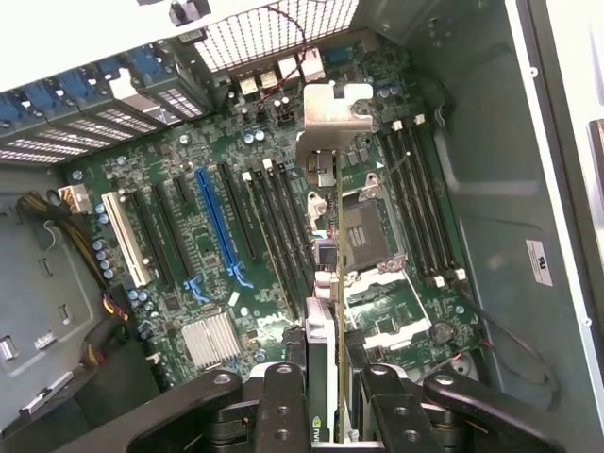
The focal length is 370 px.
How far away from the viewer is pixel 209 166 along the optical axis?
331 millimetres

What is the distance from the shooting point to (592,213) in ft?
0.640

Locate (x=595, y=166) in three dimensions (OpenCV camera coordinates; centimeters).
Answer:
(15.4, -3.4, 19.3)

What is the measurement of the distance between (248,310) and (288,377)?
0.252m

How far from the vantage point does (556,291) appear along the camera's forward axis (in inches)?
9.14

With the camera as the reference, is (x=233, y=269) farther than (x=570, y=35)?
Yes

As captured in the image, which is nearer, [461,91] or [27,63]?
[27,63]

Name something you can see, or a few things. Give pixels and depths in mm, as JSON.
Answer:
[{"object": "CPU socket", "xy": [368, 222], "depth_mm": 341}]

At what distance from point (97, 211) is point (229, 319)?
0.151 m

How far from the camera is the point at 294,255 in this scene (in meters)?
0.340

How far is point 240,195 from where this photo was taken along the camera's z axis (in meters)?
0.334

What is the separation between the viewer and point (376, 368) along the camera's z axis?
0.111m

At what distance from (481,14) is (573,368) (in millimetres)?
225

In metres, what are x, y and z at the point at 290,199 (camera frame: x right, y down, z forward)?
(-0.010, -0.028, 0.330)

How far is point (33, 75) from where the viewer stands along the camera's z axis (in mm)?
176

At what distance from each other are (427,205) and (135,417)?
1.006 ft

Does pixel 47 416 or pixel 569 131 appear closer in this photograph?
pixel 569 131

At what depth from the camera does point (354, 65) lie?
0.326 meters
